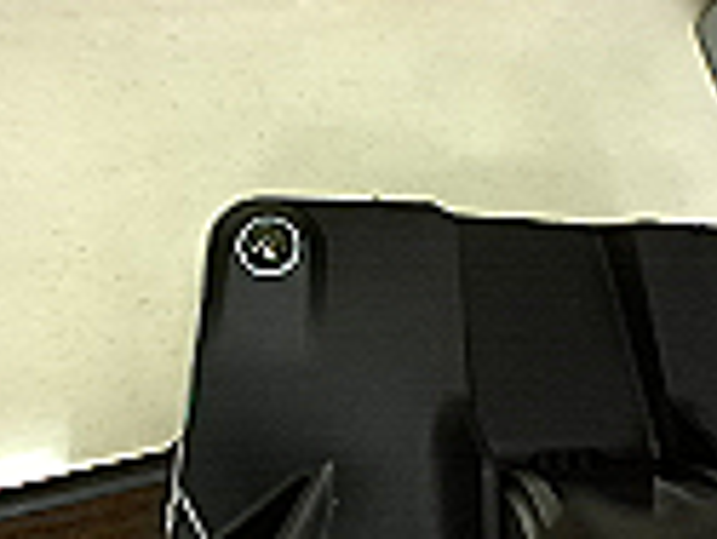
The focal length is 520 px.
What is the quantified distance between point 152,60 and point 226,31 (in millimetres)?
120

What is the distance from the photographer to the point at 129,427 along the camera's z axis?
680 mm

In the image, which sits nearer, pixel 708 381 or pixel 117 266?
pixel 708 381

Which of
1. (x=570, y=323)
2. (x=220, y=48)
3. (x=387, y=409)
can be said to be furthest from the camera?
(x=220, y=48)

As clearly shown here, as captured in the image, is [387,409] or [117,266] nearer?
[387,409]

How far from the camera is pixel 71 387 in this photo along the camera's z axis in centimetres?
68.6

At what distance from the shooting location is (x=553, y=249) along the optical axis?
1.772 feet

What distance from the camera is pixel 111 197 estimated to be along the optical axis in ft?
2.470

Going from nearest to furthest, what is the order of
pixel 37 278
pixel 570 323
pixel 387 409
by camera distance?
pixel 387 409 < pixel 570 323 < pixel 37 278

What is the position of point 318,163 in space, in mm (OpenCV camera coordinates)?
(-59, -161, 798)

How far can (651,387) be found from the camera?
470mm

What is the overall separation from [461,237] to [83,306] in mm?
504

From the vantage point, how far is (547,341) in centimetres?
49.3

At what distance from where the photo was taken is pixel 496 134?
85.9 centimetres

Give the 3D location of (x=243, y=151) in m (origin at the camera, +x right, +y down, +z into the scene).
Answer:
(-0.167, -0.173, 0.787)

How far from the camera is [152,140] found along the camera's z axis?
774mm

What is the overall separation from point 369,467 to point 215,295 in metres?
0.189

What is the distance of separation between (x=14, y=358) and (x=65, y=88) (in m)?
0.381

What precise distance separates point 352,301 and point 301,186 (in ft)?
1.185

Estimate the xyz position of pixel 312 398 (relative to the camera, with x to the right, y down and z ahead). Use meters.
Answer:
(-0.036, 0.105, 0.430)

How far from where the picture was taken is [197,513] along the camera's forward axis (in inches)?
15.67

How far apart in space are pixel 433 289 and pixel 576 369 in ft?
0.535

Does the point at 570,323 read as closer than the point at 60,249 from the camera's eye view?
Yes
